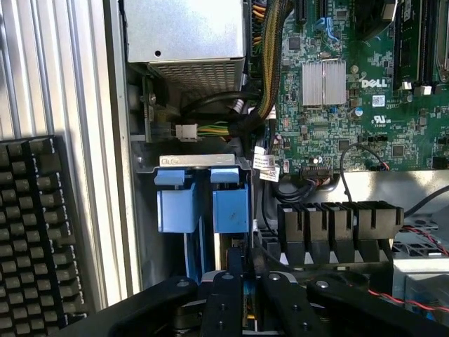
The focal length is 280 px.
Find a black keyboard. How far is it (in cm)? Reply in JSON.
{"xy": [45, 296], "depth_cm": 31.5}
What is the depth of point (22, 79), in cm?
32.0
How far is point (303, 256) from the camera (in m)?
0.23
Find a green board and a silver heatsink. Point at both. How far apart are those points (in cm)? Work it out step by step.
Green board: pixel (412, 126), depth ~ 29.2 cm
Silver heatsink: pixel (323, 77), depth ~ 28.1 cm
Difference in the image plane ~ 11.0 cm
Depth difference = 29.2 - 28.1 = 1.1 cm
Total distance = sqrt(difference in the image plane**2 + depth difference**2) = sqrt(11.0**2 + 1.1**2) = 11.1 cm
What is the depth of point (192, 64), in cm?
15.3
